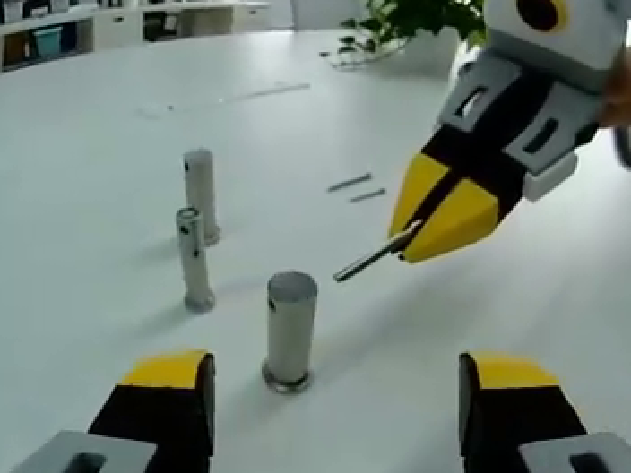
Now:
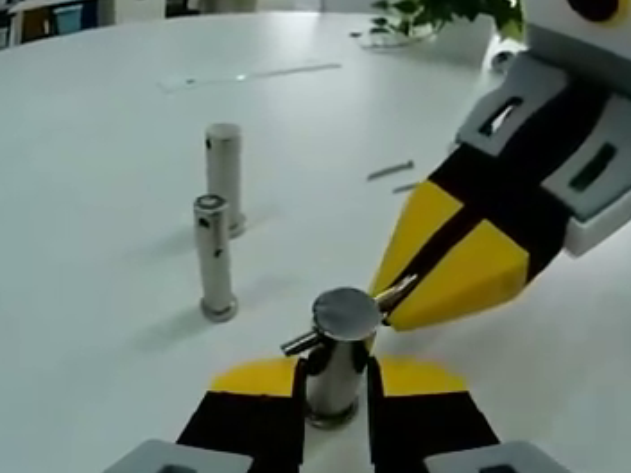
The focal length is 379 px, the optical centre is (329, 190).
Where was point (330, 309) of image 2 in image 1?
[279, 289]
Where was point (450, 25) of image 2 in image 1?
[416, 40]
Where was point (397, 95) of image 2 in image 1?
[361, 112]
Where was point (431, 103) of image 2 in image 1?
[394, 117]
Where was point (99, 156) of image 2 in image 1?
[90, 179]
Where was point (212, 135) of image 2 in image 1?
[189, 160]
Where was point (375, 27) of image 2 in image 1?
[343, 46]
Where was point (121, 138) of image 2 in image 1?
[108, 162]
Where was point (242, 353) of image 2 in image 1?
[219, 339]
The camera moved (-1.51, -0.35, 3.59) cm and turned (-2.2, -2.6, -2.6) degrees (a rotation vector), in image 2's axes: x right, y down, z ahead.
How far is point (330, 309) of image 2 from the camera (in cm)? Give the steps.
In image 1: (279, 289)
Lens distortion: small
Corrected for the turn = (279, 289) rotated by (2.2, 2.6, 2.6) degrees = (293, 271)
Parallax in y = 271 - 309 = -38 px
Pixels from centre = 271 - 190 = 81 px
Depth = (focal length * move down - pixels from centre * move ahead) / parallax = (379 * (-0.35) - 81 * 3.59) / (-38) = (-132.65 - 290.79) / (-38) = -423.44 / (-38) = 11.1 cm
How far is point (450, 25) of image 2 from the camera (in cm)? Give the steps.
In image 1: (416, 40)
Lens distortion: too large to triangulate
Depth ~ 81.2 cm
